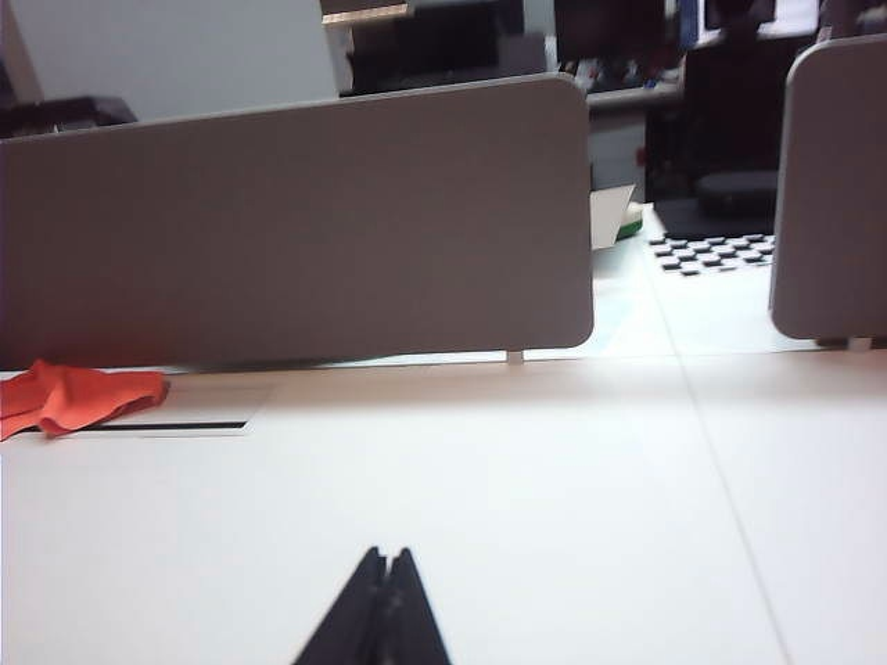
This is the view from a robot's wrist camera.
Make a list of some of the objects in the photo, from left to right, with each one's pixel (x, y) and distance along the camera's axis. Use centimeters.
red cloth: [56, 399]; 80.6 cm
gray desk divider: [455, 218]; 71.7 cm
black and white checkerboard: [713, 254]; 107.7 cm
gray desk divider: [829, 280]; 70.4 cm

